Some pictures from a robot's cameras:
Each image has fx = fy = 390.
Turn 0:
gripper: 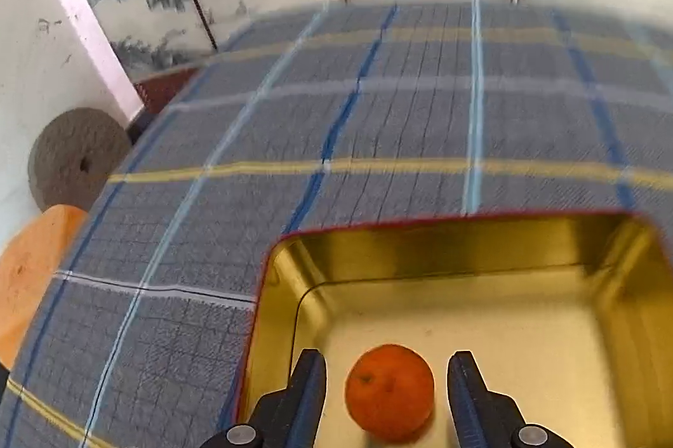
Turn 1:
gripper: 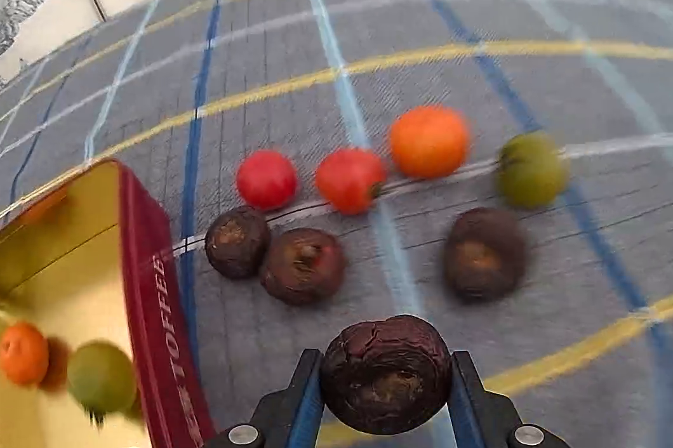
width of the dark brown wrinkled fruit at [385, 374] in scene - 0.04 m
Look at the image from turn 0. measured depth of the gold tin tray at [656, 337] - 0.14 m
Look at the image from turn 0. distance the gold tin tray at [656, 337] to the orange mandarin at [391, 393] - 0.12 m
